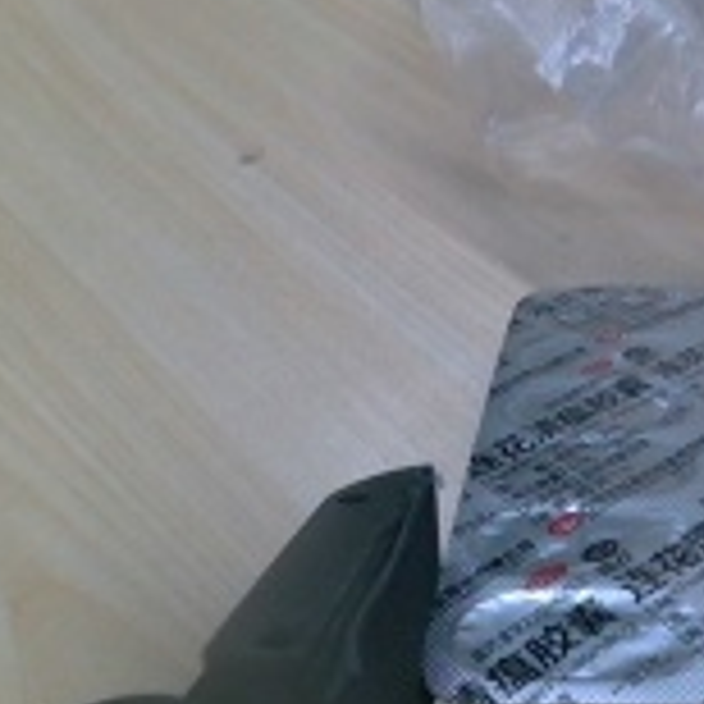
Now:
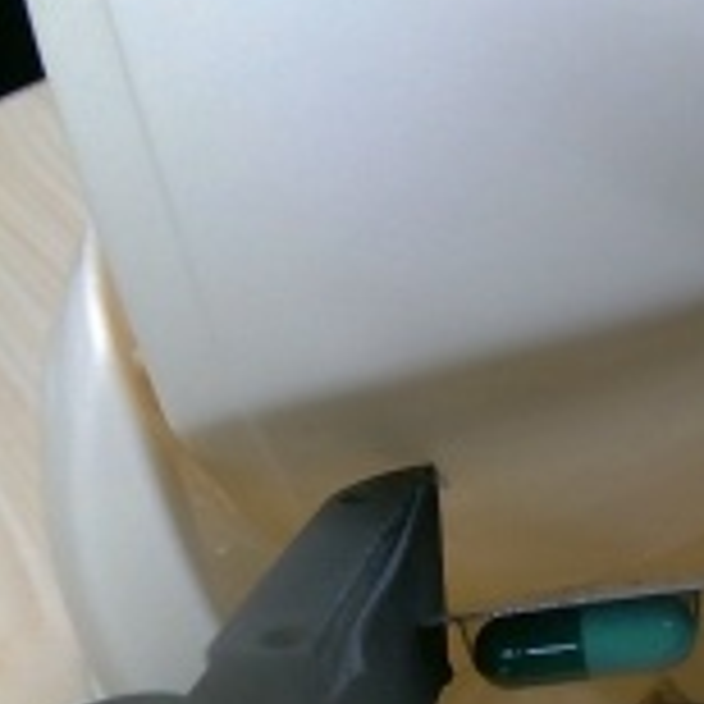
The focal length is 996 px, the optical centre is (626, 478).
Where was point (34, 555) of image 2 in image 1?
out of view
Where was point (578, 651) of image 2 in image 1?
moved
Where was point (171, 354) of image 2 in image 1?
out of view
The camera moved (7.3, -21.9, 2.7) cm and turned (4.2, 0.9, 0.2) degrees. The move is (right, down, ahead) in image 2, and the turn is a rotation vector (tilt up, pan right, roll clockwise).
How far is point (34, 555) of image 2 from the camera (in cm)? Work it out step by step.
Same point in image 1: out of view, so can't triangulate
Estimated depth ≈ 29.3 cm
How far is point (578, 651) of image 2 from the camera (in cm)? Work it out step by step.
Same point in image 1: it moved, so can't triangulate
Estimated depth ≈ 8.9 cm
